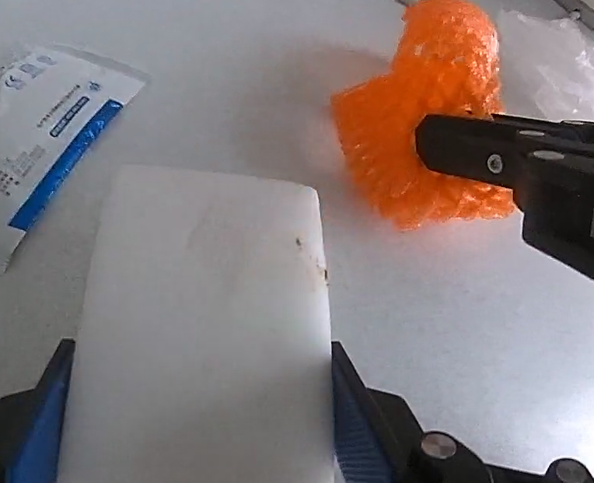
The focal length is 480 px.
Give me the range from the camera to the spot at (513, 77). (Unit: inches) Tell me briefly. Answer: The camera sees the spot at (513, 77) at a depth of 8.8in.
Give me the range from the camera to the white foam block at (204, 356). (Unit: inches) Tell me briefly. Answer: The camera sees the white foam block at (204, 356) at a depth of 4.0in.
Give me the range from the camera to the spot at (415, 90). (Unit: inches) Tell me briefly. Answer: The camera sees the spot at (415, 90) at a depth of 5.9in.
Give me the range from the camera to the spot at (474, 160). (Unit: inches) Tell me briefly. Answer: The camera sees the spot at (474, 160) at a depth of 5.2in.
